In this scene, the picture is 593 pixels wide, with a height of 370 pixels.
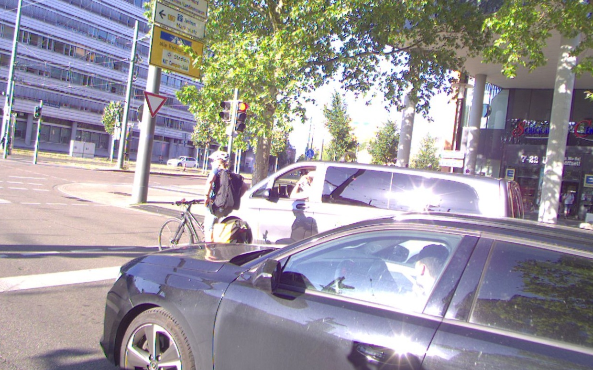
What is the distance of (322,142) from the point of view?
56.3 meters

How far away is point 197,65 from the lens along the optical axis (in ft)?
51.3

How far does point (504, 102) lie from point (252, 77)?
30492 mm

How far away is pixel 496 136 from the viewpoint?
127 ft

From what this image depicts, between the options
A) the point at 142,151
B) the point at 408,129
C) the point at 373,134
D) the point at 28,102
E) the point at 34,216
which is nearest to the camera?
the point at 34,216

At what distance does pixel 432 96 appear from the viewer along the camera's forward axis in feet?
73.8

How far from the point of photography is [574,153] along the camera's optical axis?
31.6 m

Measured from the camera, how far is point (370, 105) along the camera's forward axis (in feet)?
58.1

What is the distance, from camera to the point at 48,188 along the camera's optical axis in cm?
1665

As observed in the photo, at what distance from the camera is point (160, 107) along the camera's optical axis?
14.8 meters

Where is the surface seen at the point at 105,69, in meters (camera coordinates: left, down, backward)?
(27.04, -15.76, -66.41)

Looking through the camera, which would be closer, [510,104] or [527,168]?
[527,168]

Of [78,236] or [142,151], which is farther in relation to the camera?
[142,151]

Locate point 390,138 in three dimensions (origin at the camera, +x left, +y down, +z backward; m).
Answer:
(-8.79, -4.21, -43.89)

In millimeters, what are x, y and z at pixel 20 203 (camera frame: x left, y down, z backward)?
(6870, 430, -11705)

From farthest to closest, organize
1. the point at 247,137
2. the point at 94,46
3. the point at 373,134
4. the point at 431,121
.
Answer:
the point at 94,46
the point at 373,134
the point at 431,121
the point at 247,137

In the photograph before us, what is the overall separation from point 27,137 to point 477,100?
53034 millimetres

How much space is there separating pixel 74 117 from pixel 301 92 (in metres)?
56.5

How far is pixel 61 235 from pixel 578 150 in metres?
32.7

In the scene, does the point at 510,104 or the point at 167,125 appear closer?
the point at 510,104

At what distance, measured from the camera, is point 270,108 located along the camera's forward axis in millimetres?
17455

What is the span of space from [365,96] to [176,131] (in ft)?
216

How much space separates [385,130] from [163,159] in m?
43.3
